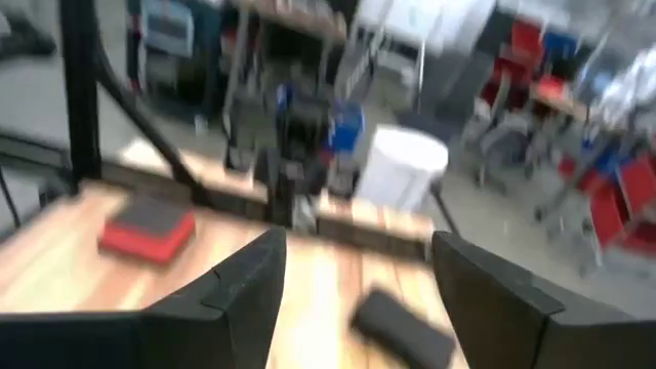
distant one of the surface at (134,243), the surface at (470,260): the surface at (134,243)
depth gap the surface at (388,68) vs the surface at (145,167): 384 centimeters
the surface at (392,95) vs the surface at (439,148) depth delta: 257 centimeters
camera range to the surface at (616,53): 384 centimeters
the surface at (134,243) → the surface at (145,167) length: 23 centimeters
